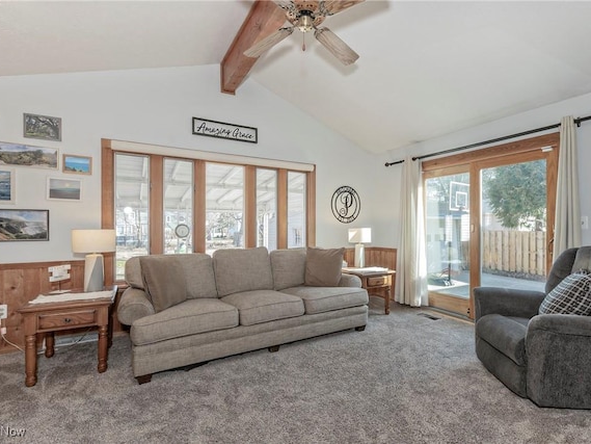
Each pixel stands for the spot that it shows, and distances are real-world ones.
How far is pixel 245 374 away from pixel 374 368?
3.49ft

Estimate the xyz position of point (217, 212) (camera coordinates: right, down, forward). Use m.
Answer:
(-1.03, -0.12, 4.12)

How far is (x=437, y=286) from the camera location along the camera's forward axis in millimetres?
4546

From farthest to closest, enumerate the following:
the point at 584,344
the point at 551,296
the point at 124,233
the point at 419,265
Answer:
the point at 419,265, the point at 124,233, the point at 551,296, the point at 584,344

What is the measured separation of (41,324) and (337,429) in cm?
230

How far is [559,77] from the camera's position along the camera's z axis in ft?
9.26

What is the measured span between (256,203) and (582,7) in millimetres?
3645

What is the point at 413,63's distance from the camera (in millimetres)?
3182

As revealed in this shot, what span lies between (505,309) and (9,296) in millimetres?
4532

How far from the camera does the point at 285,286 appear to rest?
3.70 meters

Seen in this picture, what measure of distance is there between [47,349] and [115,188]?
5.54ft

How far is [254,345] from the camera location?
9.36 ft

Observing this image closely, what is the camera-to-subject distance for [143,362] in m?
2.36

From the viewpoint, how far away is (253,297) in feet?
10.0

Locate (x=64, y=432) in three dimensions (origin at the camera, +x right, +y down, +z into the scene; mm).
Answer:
(-1338, 1218, 1827)

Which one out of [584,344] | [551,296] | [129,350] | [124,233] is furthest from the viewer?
[124,233]

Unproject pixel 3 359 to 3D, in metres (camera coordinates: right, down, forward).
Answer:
(-2.60, 1.22, 2.81)

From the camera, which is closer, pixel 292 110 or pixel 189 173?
pixel 189 173

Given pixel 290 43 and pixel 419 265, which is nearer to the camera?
pixel 290 43

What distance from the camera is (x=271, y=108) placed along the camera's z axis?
4463mm

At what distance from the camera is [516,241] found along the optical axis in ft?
11.7

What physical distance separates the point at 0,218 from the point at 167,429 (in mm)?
2590

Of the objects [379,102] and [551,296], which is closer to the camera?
[551,296]
